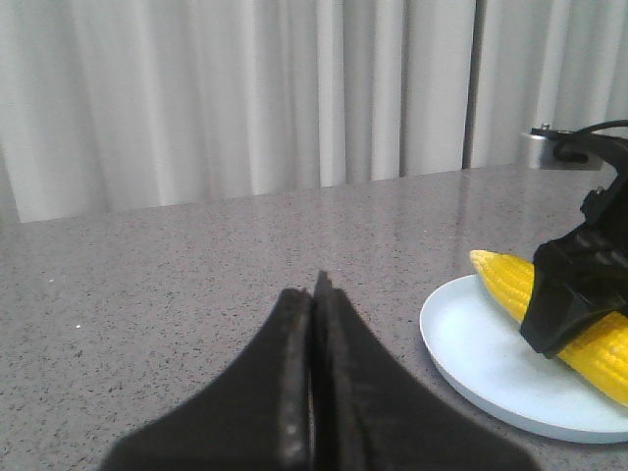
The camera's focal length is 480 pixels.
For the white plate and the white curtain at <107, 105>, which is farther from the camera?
The white curtain is the farther one.

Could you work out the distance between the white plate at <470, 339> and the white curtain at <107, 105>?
Best guess: 54.4 centimeters.

